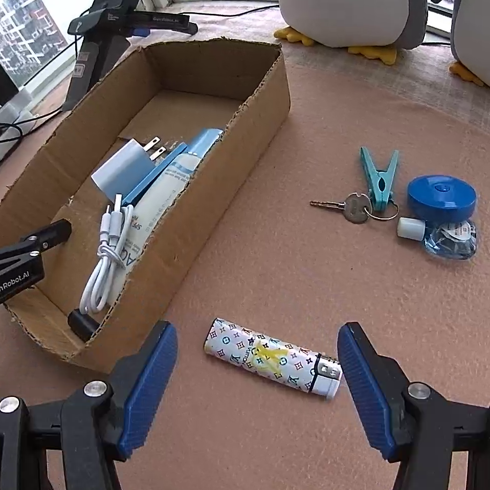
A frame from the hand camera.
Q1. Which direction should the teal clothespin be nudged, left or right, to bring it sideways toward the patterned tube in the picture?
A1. left

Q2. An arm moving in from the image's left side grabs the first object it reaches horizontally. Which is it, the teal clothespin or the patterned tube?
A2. the patterned tube

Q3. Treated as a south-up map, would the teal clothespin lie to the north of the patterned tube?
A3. no

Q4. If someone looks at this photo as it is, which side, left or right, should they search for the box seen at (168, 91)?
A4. left

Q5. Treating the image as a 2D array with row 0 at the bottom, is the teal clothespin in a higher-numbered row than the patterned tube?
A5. yes

